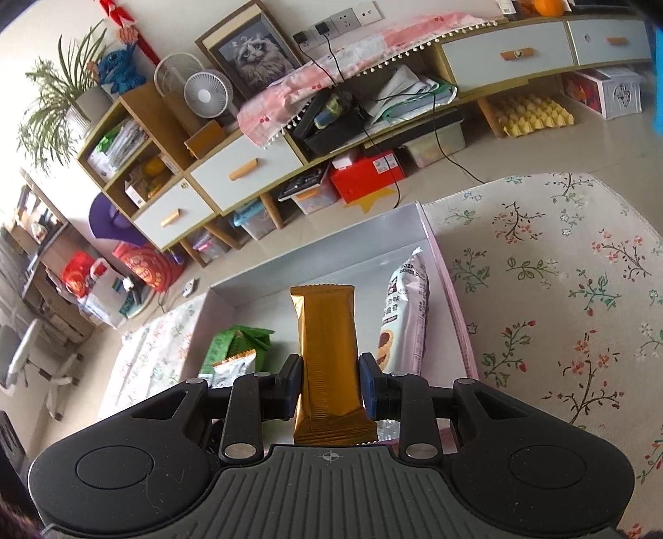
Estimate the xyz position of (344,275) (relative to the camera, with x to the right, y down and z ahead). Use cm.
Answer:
(1.2, -1.1, 31.1)

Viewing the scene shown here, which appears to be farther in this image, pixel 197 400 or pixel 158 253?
pixel 158 253

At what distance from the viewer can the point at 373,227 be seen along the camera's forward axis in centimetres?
28.1

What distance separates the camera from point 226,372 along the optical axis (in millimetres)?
208

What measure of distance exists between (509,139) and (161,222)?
4.373 ft

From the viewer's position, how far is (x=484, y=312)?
0.690ft

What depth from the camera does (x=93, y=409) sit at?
3.928 feet

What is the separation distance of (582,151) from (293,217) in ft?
3.49

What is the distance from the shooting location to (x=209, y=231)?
3.839 feet

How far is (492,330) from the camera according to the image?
0.651ft

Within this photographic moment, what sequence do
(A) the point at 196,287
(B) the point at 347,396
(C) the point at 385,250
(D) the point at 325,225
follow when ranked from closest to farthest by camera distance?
1. (B) the point at 347,396
2. (C) the point at 385,250
3. (D) the point at 325,225
4. (A) the point at 196,287

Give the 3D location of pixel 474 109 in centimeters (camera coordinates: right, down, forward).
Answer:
(50.1, -62.7, 88.0)

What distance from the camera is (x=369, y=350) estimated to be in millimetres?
241

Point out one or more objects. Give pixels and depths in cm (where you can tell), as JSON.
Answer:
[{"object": "flowered cloth", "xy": [560, 290], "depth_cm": 18.4}, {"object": "shallow pink box", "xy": [456, 307], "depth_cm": 17.8}, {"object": "gold bar", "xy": [330, 353], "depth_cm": 12.3}, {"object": "green packet", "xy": [232, 348]}, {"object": "white-purple packet", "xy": [404, 315], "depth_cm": 20.6}]

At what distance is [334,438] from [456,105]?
0.94 metres

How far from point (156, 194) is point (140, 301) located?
767mm

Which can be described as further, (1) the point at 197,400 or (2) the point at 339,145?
(2) the point at 339,145

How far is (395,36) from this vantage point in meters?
0.66
